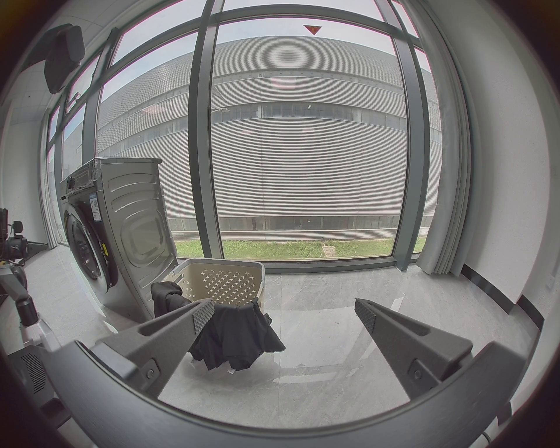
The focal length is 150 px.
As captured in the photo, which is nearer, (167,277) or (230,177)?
(167,277)

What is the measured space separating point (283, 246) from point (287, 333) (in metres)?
0.595

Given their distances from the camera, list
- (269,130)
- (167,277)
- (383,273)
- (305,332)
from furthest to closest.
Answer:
(383,273) → (269,130) → (305,332) → (167,277)

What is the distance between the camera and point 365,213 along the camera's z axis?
3.326ft

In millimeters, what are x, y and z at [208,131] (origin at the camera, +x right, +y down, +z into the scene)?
(-458, -594, 825)

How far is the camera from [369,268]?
1.067 metres

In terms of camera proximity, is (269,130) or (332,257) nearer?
(269,130)

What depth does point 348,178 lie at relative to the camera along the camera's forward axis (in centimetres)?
93.8

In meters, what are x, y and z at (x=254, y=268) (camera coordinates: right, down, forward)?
(-0.104, 0.184, 0.604)

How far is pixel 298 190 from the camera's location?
967mm

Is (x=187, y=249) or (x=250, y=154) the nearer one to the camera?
(x=250, y=154)

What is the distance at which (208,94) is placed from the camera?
740mm

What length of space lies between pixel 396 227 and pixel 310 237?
28.67 inches

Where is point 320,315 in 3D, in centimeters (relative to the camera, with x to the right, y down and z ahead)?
(21.0, 48.0, 71.1)

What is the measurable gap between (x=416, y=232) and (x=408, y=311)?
0.579 m

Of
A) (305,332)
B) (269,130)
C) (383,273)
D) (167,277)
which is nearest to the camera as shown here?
(167,277)

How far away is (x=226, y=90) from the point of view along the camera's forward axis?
29.22 inches

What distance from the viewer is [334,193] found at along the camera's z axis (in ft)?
3.185

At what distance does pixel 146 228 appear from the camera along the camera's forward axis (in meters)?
0.591

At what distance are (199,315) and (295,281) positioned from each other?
3.200 feet

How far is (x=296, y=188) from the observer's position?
965 millimetres

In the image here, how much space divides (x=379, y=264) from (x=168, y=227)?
4.910 ft

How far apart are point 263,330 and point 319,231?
78.4 centimetres
